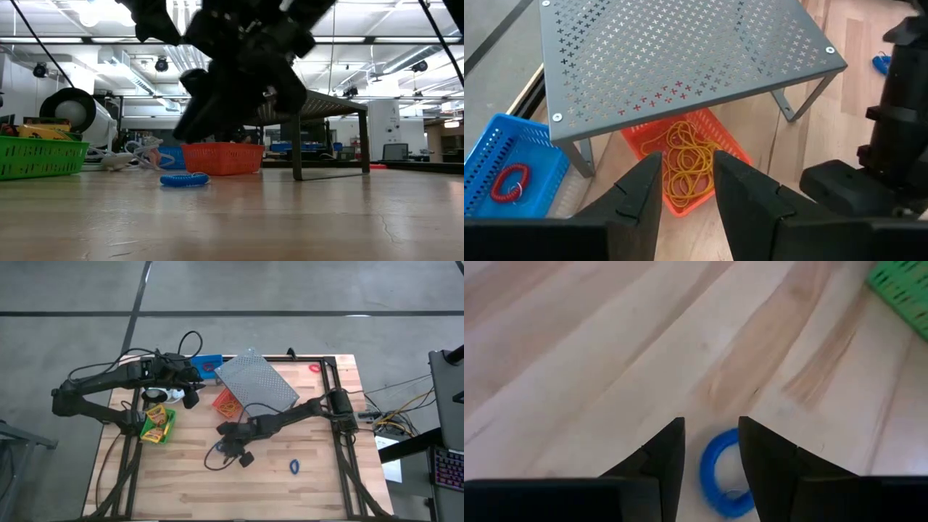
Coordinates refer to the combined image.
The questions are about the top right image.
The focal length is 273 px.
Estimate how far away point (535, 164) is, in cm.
37.7
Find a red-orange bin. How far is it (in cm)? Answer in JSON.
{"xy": [683, 166], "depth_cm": 36.5}
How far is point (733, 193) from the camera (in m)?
0.08
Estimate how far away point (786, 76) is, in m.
0.28
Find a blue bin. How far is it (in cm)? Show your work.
Location: (494, 178)
Edges: (467, 159), (547, 212)
Apparent size = sqrt((547 - 467)^2 + (212 - 159)^2) = 96 px
Actual size: about 11.6 cm
Distance = focal length * actual size / apparent size = 273 * 11.6 / 96 = 33.0 cm
